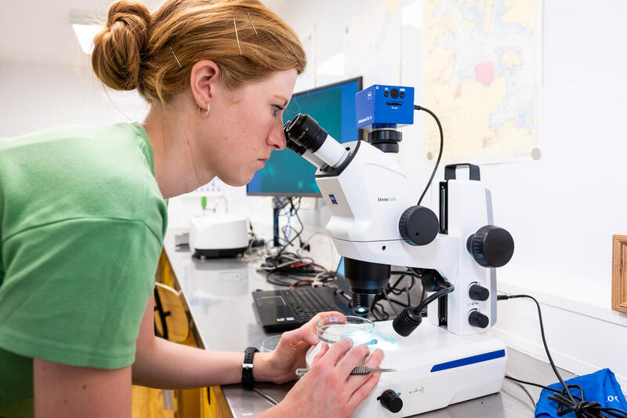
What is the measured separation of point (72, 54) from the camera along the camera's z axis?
0.85 metres

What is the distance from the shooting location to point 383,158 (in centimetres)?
64

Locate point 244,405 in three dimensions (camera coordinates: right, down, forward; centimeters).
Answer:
(-12, 33, 63)

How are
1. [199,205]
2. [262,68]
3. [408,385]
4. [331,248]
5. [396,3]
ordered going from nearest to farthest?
1. [408,385]
2. [262,68]
3. [396,3]
4. [331,248]
5. [199,205]

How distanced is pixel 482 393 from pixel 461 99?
85 cm

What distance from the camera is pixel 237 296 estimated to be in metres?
1.24

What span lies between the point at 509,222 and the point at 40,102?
584 cm

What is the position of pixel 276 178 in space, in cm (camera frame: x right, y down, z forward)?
(-19, -15, 186)

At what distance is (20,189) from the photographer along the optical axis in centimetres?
45

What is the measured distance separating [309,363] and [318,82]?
1.92 meters

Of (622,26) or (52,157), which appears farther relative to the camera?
(622,26)

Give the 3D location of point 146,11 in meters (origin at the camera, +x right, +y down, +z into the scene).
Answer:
(-0.32, -0.37, 0.71)

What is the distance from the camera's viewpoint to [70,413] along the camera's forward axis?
16.2 inches

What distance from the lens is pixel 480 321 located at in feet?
2.28

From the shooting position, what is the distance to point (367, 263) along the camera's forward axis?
0.63 m

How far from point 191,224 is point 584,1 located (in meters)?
1.83

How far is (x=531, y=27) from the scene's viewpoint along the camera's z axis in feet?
3.07

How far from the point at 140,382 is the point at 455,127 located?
1.11 m

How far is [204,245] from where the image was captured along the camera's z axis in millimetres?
1906

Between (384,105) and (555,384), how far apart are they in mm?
590

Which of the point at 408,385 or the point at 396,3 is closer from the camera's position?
the point at 408,385

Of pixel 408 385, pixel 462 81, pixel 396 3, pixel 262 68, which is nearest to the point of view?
pixel 408 385

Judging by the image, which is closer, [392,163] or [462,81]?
[392,163]
